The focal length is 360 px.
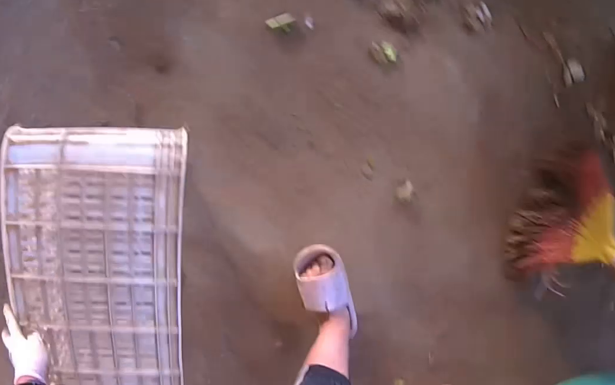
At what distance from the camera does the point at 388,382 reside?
79.3cm

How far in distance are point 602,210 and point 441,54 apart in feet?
1.545

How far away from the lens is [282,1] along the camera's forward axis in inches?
29.05

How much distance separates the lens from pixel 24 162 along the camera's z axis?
1.274 ft

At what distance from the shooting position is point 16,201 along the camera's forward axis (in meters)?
0.399

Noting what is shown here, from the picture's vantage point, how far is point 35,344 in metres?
0.376

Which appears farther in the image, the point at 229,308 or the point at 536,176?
the point at 229,308

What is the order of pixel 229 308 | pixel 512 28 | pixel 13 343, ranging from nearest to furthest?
pixel 13 343
pixel 512 28
pixel 229 308

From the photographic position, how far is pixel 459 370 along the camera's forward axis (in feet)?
2.523

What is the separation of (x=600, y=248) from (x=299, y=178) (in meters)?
0.649

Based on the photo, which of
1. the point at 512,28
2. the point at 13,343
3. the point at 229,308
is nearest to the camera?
the point at 13,343

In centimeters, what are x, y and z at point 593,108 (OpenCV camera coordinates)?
(68.1, -20.6, 64.8)

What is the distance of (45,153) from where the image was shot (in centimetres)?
39.9

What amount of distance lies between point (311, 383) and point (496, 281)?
48.5cm

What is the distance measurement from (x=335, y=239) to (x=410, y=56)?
0.421m

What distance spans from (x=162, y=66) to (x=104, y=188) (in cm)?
47.6

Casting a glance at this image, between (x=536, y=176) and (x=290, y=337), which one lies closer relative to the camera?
(x=536, y=176)

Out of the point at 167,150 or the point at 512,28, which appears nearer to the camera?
the point at 167,150

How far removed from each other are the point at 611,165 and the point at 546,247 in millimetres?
280

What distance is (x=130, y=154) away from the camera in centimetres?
45.9

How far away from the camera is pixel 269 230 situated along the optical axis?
784 mm

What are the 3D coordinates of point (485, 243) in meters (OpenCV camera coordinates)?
(0.394, 0.109, 0.728)

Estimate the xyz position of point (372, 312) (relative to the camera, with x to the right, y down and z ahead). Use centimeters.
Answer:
(14.6, 26.5, 76.9)
